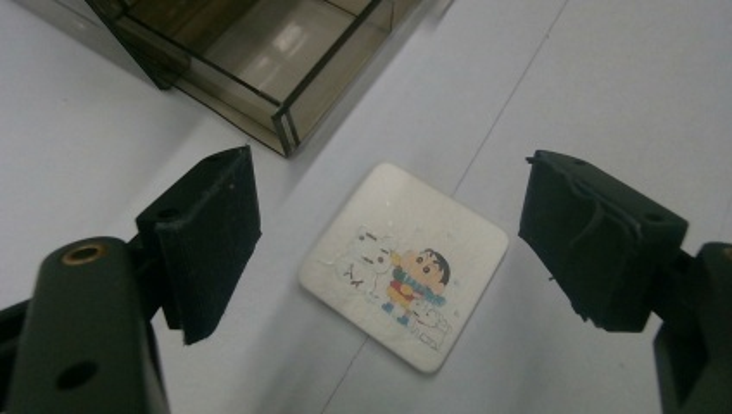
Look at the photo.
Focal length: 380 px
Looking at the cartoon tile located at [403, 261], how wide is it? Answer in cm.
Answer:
5.8 cm
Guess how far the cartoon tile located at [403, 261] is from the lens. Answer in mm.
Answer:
135 mm from the camera.
